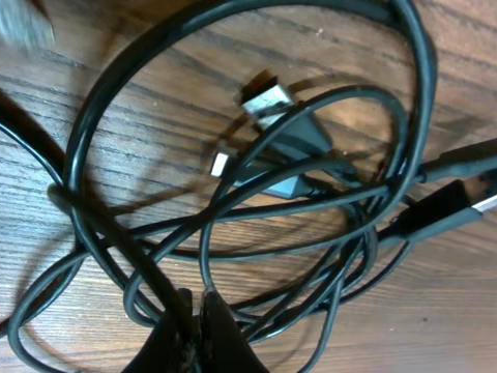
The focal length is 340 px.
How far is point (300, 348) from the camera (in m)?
0.239
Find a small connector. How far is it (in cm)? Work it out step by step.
Location: (456, 205)
Edges: (440, 188), (455, 228)
Span in the image = √((455 - 440)² + (228 - 188)²) = 43 px
True span ≈ 1.6 cm
Depth = focal length · true span / span in the image = 340 · 1.6 / 43 = 12.7 cm
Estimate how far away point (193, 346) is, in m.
0.072
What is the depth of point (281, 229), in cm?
14.2
